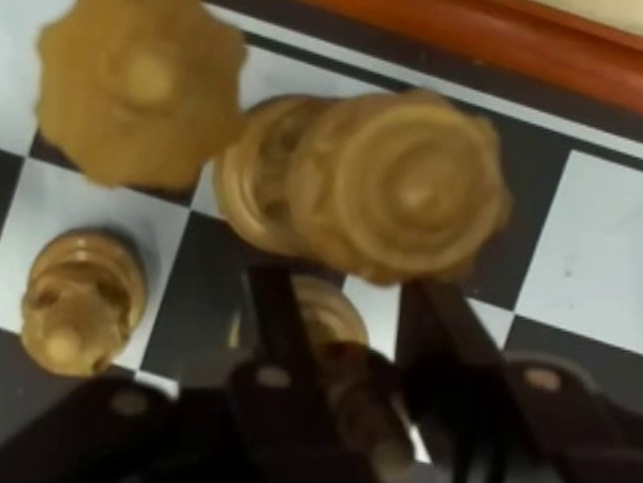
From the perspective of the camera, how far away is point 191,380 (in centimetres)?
22.4

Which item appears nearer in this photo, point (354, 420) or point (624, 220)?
point (354, 420)

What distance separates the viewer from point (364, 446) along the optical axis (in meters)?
0.150

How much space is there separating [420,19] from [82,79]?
13.6 cm

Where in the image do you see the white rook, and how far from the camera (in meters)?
[360, 171], 0.128 meters

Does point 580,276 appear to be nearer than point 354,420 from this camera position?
No

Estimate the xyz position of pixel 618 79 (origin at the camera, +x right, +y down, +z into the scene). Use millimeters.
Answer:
(68, -38, 240)

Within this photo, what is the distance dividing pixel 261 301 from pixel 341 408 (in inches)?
0.80

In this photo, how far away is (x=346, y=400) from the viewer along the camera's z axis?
0.154 meters

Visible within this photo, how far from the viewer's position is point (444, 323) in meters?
0.152

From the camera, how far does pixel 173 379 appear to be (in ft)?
0.747

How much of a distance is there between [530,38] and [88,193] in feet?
0.357

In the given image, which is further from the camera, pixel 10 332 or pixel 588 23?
pixel 588 23

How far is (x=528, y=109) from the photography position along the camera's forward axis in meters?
0.234

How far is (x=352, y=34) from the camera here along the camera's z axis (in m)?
0.227

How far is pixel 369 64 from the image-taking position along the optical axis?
228 mm

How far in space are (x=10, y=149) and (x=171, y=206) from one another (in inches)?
1.55

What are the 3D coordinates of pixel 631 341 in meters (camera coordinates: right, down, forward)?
(0.071, 0.023, 0.242)
